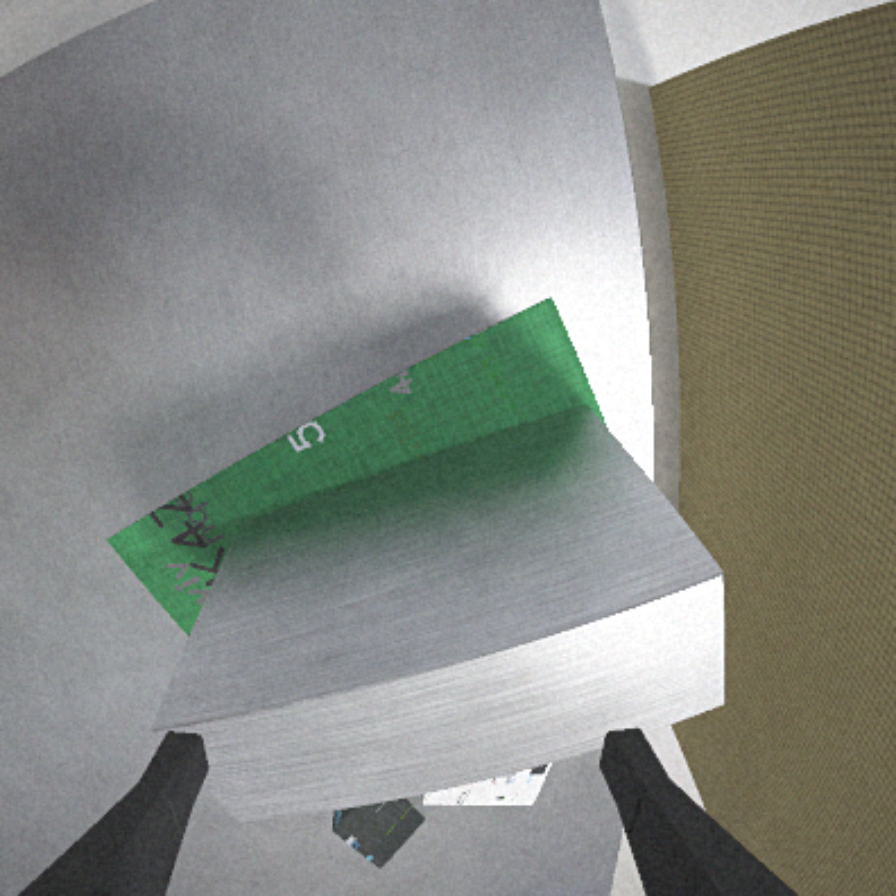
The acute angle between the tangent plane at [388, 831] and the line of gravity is 47°.
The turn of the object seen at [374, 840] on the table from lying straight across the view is 65°.
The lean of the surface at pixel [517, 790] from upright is 90°.
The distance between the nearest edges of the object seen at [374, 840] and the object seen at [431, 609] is 19.3 cm.
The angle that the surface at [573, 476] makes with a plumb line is 0°.
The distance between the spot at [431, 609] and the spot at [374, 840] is 36.3 cm.
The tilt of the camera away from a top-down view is 23°.
